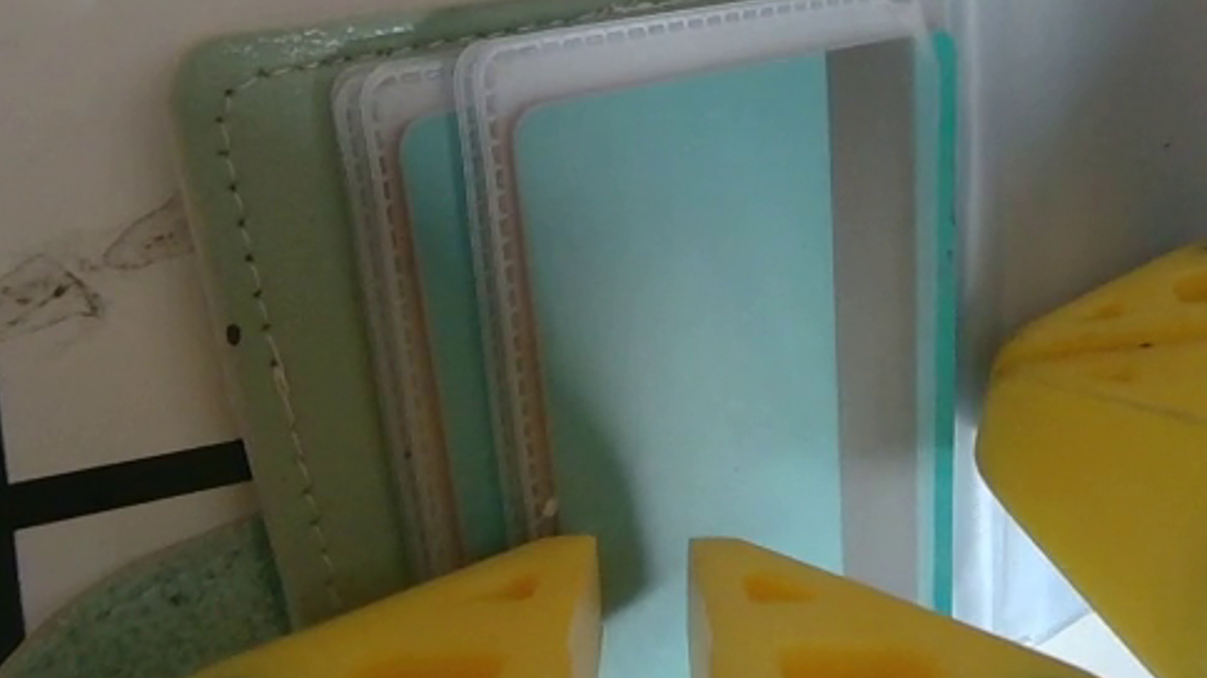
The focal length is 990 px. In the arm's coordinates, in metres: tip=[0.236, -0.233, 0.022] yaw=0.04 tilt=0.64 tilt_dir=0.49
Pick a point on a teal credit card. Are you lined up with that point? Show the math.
Teal credit card: at (659, 295)
Spot straight below the gripper: (608, 553)
Offset right in the picture ≈ 0.006 m
Offset up in the picture ≈ 0.026 m
Picture right, in the arm's axes = (cos(yaw), sin(yaw)) = (cos(0.04), sin(0.04)) = (0.999, 0.040)
Picture up, in the arm's axes = (-sin(yaw), cos(yaw)) = (-0.040, 0.999)
Move = offset right * picture right + offset up * picture up = 0.006 * (0.999, 0.040) + 0.026 * (-0.040, 0.999) = (0.005, 0.026) m
New position = tip + move = (0.236, -0.233) + (0.005, 0.026) = (0.241, -0.207) m
Distance to move = sqrt(0.005^2 + 0.026^2) = 0.026 m
Lined up (within 0.02 m)? 0.026 >= 0.02, so no
